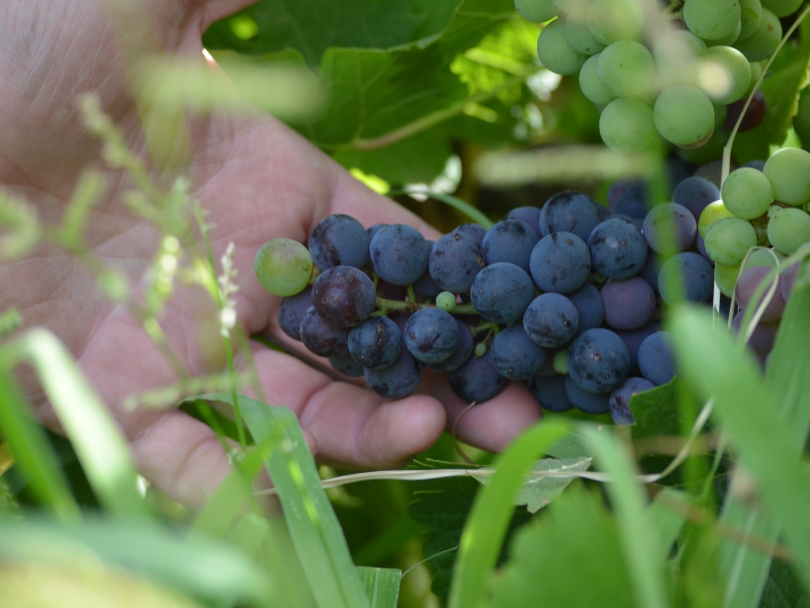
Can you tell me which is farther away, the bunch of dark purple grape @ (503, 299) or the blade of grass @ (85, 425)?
The bunch of dark purple grape.

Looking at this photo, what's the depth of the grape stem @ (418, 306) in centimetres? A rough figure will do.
25 cm.

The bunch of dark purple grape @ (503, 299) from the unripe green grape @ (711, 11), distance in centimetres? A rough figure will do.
8 cm.

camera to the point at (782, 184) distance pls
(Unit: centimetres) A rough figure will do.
22 cm.

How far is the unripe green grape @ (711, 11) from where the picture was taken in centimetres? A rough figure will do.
22 cm.

